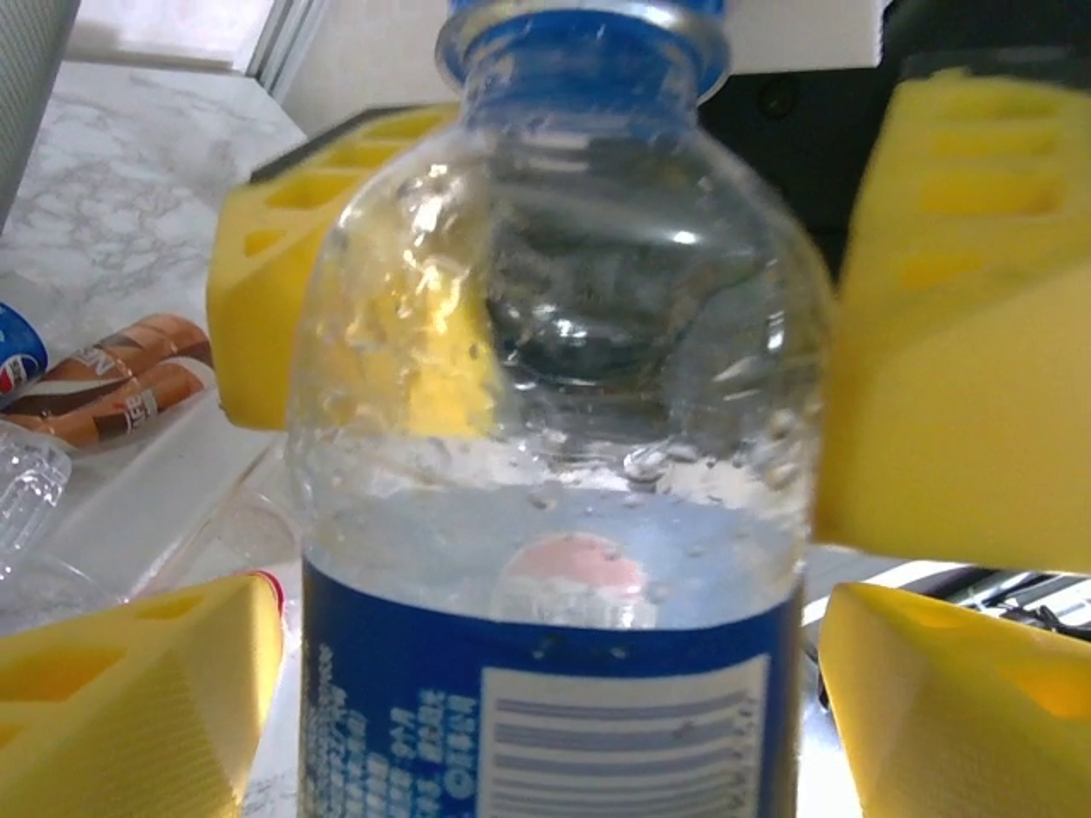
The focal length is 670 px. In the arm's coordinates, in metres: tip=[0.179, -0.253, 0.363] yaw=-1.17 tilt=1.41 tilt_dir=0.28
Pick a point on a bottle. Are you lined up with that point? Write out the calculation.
Bottle: pixel (554, 408)
Going straight down, the gripper lands at: (549, 614)
Error right in the image ≈ -0.025 m
Error up in the image ≈ -0.005 m (measured parallel to the ground, though from here the point appears above the landing spot)
Image right, in the arm's axes = (cos(yaw), sin(yaw)) = (cos(-1.17), sin(-1.17)) = (0.390, -0.921)
Image up, in the arm's axes = (-sin(yaw), cos(yaw)) = (0.921, 0.390)
Move = error right × image right + error up × image up = -0.025 × (0.390, -0.921) + (-0.005) × (0.921, 0.390) = (-0.014, 0.021) m
New position = tip + move = (0.179, -0.253) + (-0.014, 0.021) = (0.165, -0.232) m
Length of the move = √((-0.014)² + 0.021²) = 0.025 m
Lined up (within 0.02 m)? 0.025 ≥ 0.02, so no
